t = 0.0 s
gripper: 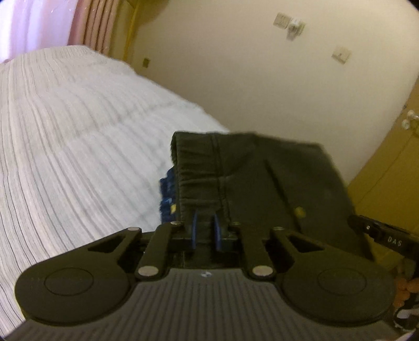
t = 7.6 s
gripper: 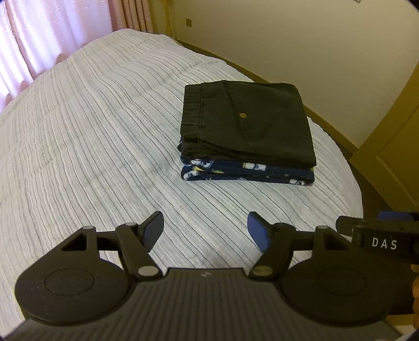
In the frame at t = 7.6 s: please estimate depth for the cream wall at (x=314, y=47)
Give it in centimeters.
84.4 cm.
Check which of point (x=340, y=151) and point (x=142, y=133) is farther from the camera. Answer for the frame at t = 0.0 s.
Point (x=340, y=151).
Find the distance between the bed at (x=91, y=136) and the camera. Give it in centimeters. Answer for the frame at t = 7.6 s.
48.4 cm.
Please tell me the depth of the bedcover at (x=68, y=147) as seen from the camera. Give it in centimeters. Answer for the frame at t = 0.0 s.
25.6 cm.
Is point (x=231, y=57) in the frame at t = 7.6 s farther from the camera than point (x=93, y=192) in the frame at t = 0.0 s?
Yes.
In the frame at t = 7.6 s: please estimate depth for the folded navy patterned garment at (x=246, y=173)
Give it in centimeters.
37.9 cm.
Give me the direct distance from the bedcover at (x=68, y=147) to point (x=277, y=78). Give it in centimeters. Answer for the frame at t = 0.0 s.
100.0 cm.
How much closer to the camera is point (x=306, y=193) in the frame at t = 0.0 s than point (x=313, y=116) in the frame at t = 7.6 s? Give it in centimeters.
99.4 cm.
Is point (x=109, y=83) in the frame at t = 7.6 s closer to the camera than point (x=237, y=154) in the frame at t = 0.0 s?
No.
